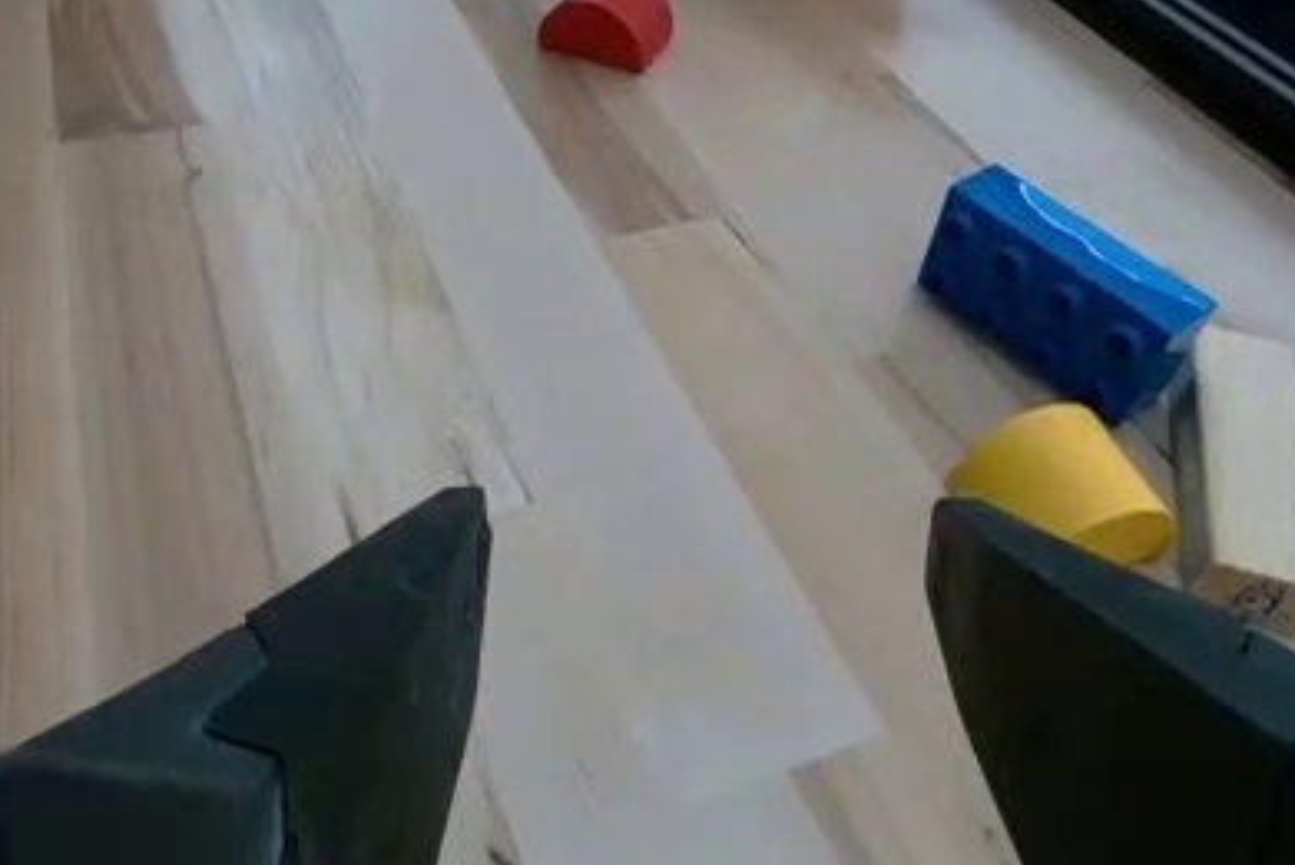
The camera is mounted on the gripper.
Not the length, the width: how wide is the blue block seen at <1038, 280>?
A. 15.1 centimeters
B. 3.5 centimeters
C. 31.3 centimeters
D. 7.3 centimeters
B.
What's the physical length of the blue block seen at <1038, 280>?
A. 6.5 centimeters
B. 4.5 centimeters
A.
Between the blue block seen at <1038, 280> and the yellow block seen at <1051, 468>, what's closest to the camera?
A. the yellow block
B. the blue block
A.
